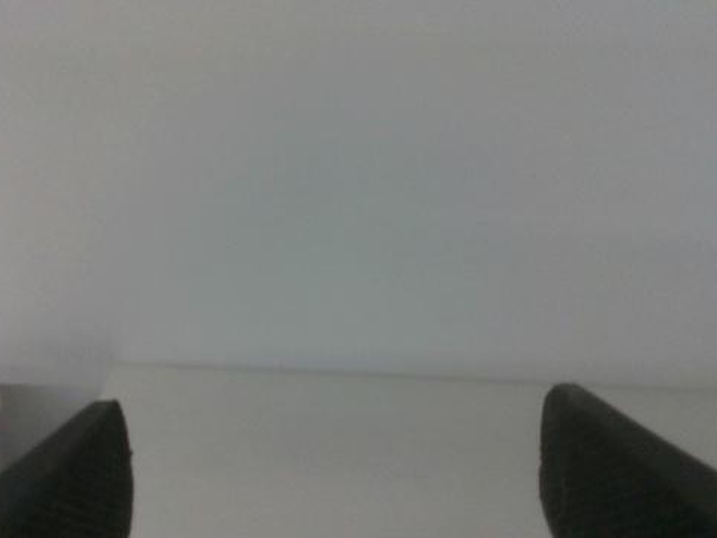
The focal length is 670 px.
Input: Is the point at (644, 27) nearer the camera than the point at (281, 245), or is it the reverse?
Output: The point at (644, 27)
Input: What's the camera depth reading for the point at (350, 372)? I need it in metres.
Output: 0.684 metres
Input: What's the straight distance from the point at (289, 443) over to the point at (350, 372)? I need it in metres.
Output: 0.109 metres
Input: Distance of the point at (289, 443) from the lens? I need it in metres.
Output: 0.604 metres
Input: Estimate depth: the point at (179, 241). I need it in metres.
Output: 0.603 metres
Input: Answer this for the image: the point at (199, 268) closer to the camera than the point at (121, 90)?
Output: No
